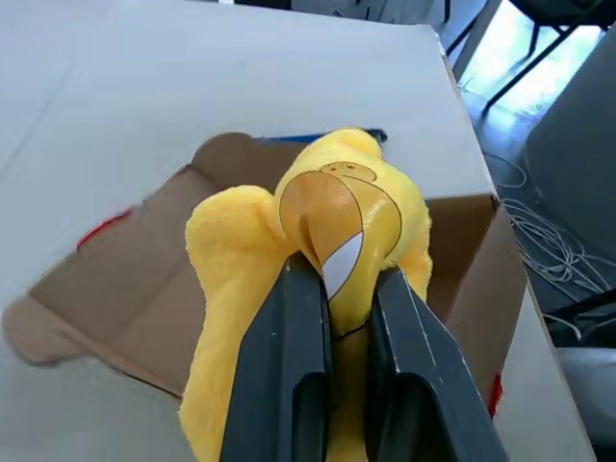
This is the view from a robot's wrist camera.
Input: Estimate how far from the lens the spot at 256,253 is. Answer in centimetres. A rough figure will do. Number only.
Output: 10
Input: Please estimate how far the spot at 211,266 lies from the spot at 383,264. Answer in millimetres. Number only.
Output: 54
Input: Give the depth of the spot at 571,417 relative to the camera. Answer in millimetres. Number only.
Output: 240
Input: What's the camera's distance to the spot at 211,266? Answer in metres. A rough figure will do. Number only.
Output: 0.11
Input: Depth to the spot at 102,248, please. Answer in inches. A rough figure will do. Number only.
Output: 10
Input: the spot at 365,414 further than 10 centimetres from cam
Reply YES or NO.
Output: NO
